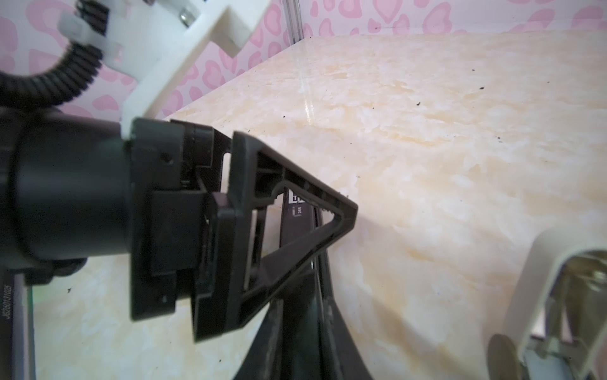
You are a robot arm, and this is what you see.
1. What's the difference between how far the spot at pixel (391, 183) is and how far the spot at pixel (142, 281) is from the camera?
5.3 inches
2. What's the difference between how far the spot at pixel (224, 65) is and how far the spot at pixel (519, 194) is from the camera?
16.1 inches
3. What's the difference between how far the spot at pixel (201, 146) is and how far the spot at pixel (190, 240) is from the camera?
1.2 inches
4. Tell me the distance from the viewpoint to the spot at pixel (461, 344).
4.7 inches
